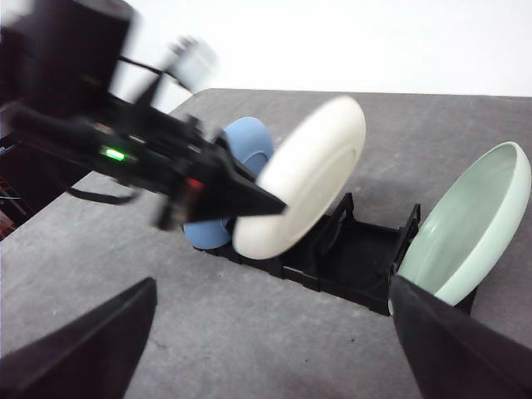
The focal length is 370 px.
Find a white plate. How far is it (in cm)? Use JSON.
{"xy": [307, 172], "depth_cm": 31.3}
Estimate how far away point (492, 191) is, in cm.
38.0
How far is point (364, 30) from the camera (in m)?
0.736
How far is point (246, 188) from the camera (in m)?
0.299
